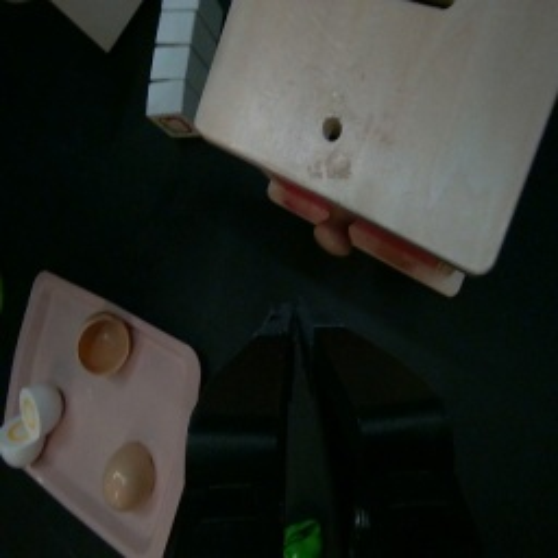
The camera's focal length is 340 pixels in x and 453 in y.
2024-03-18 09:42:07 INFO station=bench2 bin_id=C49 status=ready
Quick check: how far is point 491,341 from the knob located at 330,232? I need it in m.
~0.107 m

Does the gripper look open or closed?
Closed or nearly closed

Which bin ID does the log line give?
The log line gives bin ID C49.

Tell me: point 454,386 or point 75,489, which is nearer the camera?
point 454,386

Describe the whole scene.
A dark gripper reaches in from the bottom over a dark surface in dim light. At the lower left is a pink tray with toy eggs and egg pieces on it, and at the upper right is a pale wooden box with a small round hole in its top. A row of whitish blocks sits beside the box, and a bit of bright green shows near the bottom.

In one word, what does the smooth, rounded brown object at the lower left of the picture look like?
Egg

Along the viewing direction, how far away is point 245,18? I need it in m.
~0.174 m

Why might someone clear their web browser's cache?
Clearing the cache removes old saved copies of web files, which can free up space and fix pages that load incorrectly.

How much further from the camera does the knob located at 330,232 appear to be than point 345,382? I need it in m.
~0.117 m

